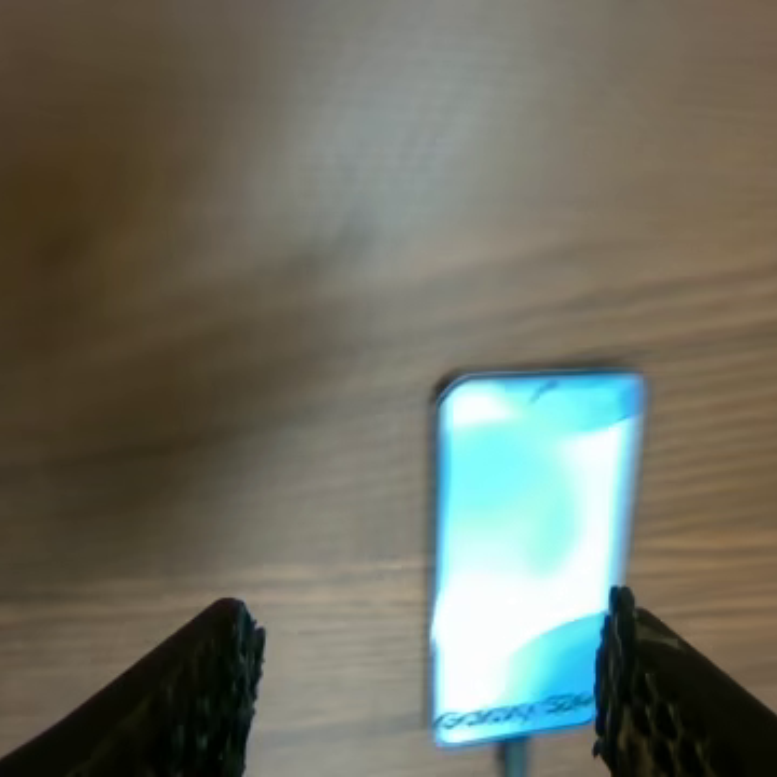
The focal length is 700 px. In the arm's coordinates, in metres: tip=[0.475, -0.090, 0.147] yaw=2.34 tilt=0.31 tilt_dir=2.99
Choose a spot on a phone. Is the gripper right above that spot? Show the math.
Phone: pixel (538, 430)
Where the gripper would land: (326, 371)
Gap right in the image ≈ 0.073 m
Gap up in the image ≈ -0.024 m
Image right, in the arm's axes = (cos(yaw), sin(yaw)) = (cos(2.34), sin(2.34)) = (-0.696, 0.718)
Image up, in the arm's axes = (-sin(yaw), cos(yaw)) = (-0.718, -0.696)
Move = gap right × image right + gap up × image up = 0.073 × (-0.696, 0.718) + (-0.024) × (-0.718, -0.696) = (-0.034, 0.069) m
Goal = tip + move = (0.475, -0.090) + (-0.034, 0.069) = (0.441, -0.021) m
Length of the move = √((-0.034)² + 0.069²) = 0.077 m
Lined up (within 0.02 m)? 0.077 ≥ 0.02, so no
